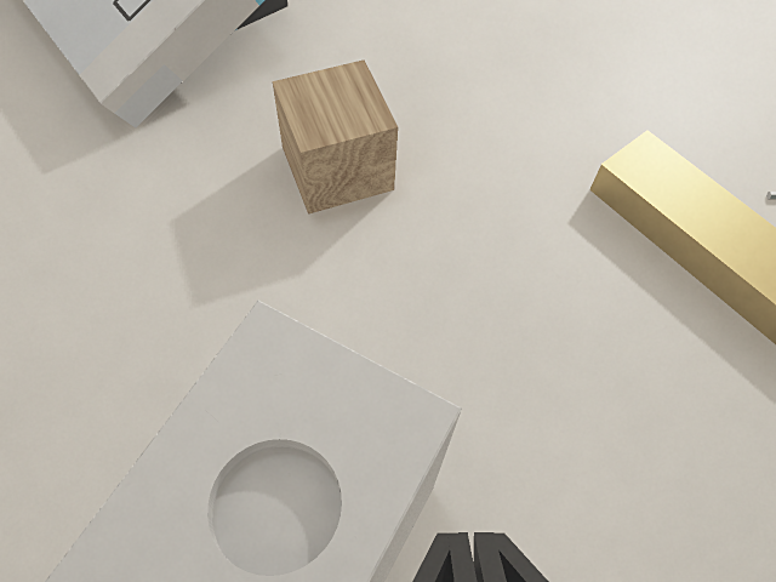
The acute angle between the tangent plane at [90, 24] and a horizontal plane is 25 deg.
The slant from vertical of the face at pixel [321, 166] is 0 deg.
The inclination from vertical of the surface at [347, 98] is 90 deg.
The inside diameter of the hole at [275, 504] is 3 centimetres.
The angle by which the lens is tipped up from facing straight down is 30 deg.
